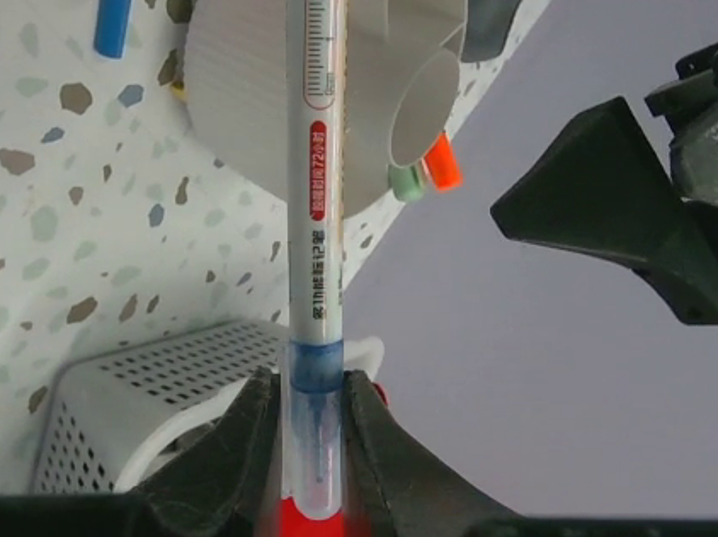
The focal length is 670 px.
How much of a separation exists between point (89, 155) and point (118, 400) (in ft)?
0.436

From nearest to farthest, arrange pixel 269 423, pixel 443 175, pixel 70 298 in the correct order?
1. pixel 269 423
2. pixel 70 298
3. pixel 443 175

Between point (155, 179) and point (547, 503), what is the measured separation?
0.440 metres

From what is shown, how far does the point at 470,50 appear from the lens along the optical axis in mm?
607

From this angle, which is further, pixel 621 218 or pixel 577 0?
pixel 577 0

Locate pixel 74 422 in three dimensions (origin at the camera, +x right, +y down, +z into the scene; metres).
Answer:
(-0.164, 0.088, 0.370)

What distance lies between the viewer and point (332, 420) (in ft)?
0.472

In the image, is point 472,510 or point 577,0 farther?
point 577,0

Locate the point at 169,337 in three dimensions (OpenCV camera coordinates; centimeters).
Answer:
(-13.5, 4.9, 46.8)

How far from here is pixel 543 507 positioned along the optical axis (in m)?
0.593

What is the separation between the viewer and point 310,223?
0.133 meters

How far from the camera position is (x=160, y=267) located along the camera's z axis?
0.422 m

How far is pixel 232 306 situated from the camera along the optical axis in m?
0.517

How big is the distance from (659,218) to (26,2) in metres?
0.262

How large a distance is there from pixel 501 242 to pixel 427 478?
2.044ft

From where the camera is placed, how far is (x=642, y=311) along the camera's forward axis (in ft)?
2.082

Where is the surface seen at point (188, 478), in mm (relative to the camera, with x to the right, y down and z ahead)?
(-22, 27, 85)

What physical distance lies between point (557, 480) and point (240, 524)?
587 millimetres

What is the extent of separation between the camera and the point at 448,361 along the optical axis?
661 millimetres

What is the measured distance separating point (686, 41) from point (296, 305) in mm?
729

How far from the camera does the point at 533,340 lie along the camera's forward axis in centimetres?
64.9

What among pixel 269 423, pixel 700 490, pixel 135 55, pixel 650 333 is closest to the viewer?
pixel 269 423

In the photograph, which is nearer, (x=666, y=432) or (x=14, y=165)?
(x=14, y=165)
